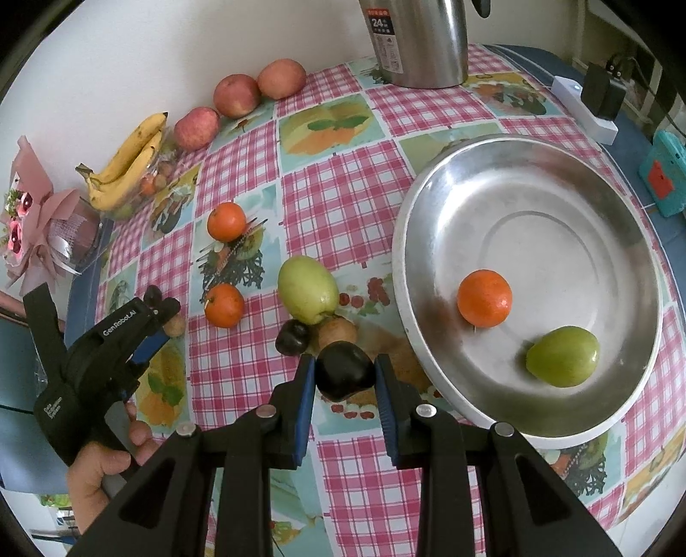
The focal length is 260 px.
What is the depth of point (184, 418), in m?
0.206
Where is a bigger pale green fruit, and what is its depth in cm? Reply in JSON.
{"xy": [308, 289], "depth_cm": 16.7}
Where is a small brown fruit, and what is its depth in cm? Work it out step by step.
Position in the image: (337, 332)
Edge pixels: (316, 335), (356, 327)
Apparent span = sqrt((356 - 316)**2 + (335 - 327)**2) = 41 px
True span ~ 2.7 cm
Distance = focal length * true span / apparent span = 260 * 2.7 / 41 = 17.1 cm
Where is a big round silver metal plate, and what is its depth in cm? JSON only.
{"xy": [558, 206], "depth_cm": 16.1}
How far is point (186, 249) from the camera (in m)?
0.270
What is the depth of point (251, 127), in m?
0.307
